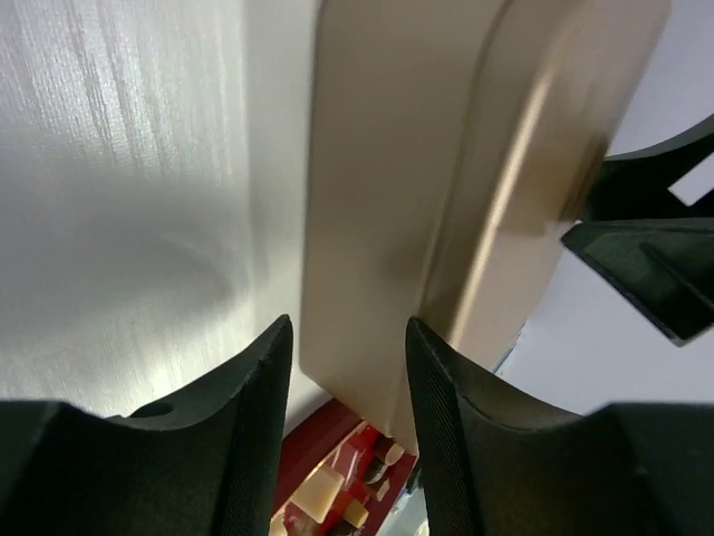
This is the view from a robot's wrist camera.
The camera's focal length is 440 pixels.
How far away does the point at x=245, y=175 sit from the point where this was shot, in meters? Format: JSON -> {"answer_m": 0.134}
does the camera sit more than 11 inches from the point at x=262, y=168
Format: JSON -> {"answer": false}
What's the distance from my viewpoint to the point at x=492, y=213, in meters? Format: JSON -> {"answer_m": 0.118}
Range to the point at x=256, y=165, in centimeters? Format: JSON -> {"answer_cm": 13.5}
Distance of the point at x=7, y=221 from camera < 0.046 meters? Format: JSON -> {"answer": false}
